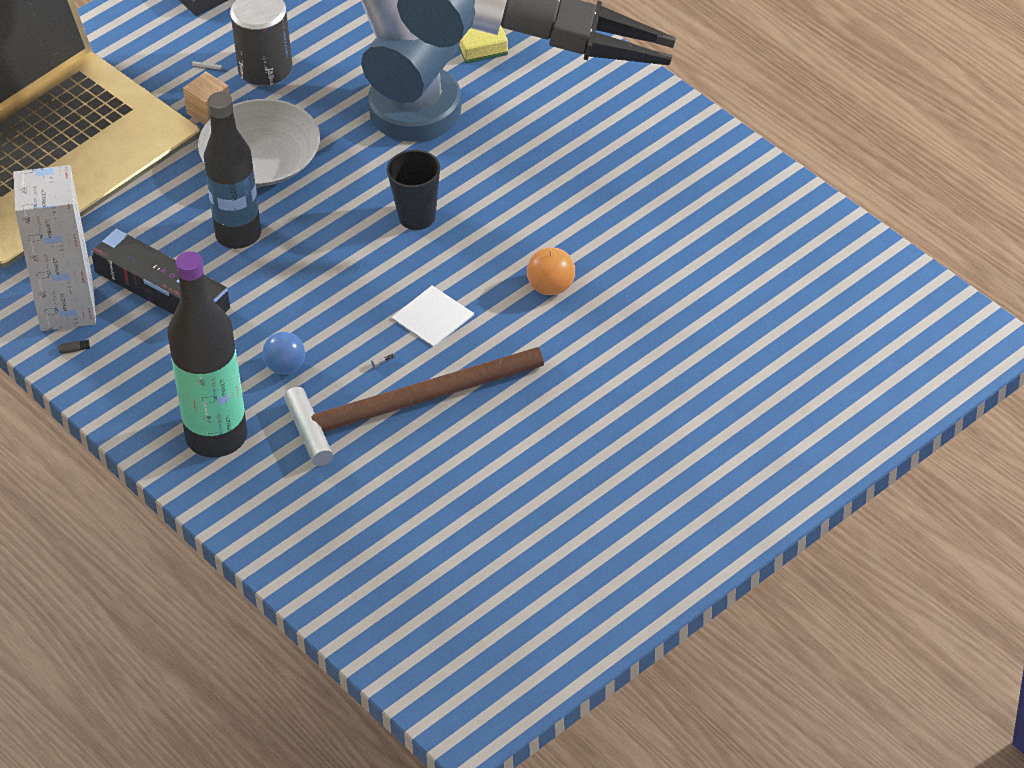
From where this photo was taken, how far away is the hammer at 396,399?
Around 12.3 feet.

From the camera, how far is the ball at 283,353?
Around 12.4 feet.

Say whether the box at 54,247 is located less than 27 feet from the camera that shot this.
Yes.

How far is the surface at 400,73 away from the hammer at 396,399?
Around 1.6 feet.

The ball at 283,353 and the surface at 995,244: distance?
Around 5.0 feet.

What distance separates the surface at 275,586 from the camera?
Around 11.8 feet.

